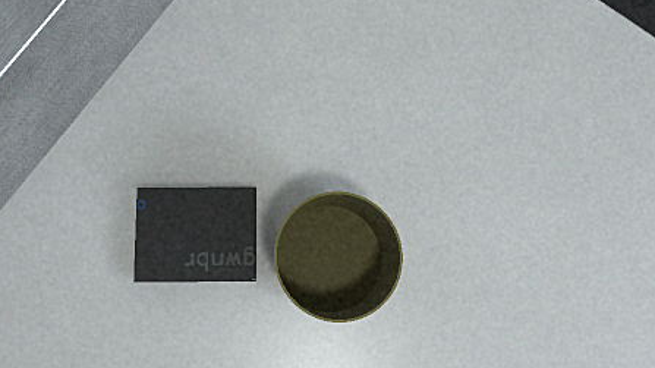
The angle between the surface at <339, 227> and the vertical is 90°.
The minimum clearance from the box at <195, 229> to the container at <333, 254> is 1 centimeter.
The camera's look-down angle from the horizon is 82°.
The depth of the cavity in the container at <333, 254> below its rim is 6 centimeters.
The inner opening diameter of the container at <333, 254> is 6 centimeters.
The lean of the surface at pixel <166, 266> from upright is 90°.
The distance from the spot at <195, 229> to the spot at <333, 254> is 8 centimeters.
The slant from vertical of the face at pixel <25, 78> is 0°.
